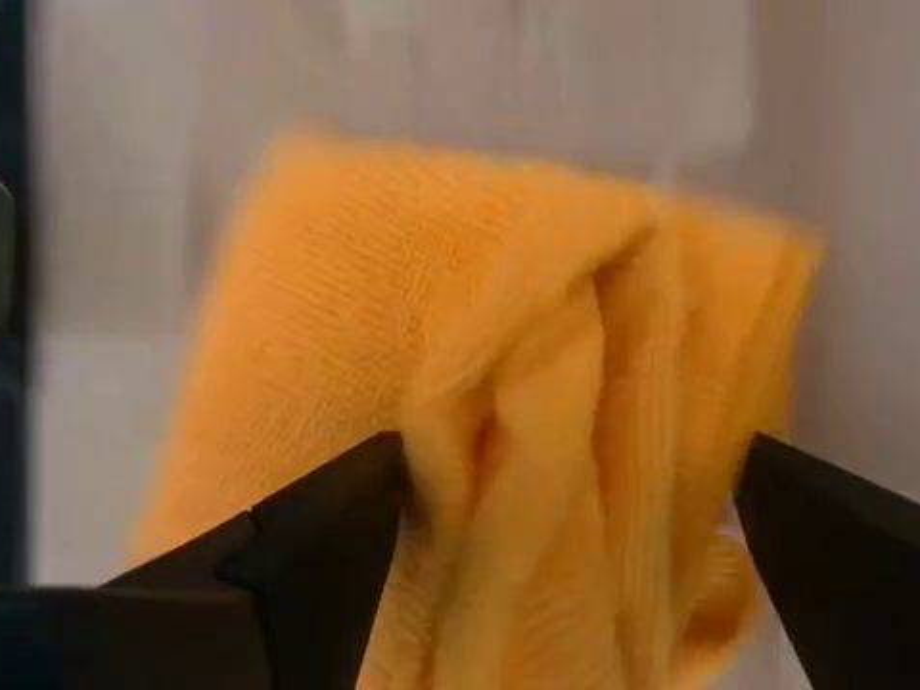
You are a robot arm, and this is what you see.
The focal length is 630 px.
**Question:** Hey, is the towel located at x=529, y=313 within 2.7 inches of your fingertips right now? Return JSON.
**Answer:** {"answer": true}

